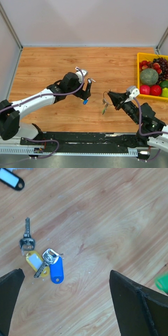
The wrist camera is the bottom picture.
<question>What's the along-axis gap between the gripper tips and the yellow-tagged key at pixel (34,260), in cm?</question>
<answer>7 centimetres.</answer>
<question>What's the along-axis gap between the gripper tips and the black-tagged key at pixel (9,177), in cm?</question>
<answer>16 centimetres.</answer>
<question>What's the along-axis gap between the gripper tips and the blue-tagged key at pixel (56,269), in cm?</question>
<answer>6 centimetres.</answer>
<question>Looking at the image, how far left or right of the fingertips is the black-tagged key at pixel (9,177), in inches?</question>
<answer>Left: 3 inches.</answer>
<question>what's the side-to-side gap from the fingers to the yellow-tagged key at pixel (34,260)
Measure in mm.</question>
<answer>Left: 49 millimetres.</answer>
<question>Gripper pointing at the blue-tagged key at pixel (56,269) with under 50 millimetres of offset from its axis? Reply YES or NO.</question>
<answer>NO.</answer>
